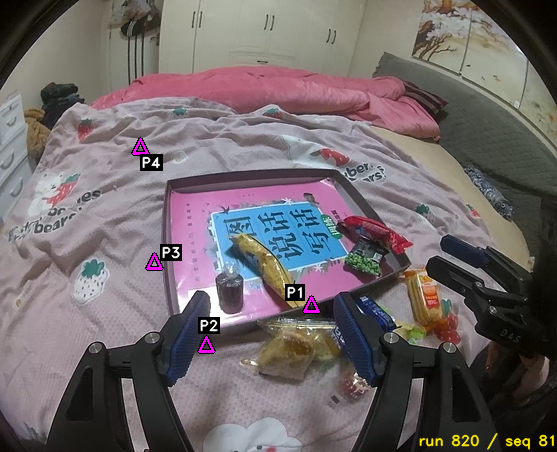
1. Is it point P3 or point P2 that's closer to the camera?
point P2
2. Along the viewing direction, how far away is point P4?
about 32.6 centimetres
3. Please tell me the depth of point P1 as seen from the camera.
about 19.6 centimetres
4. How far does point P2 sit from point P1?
about 10.8 centimetres
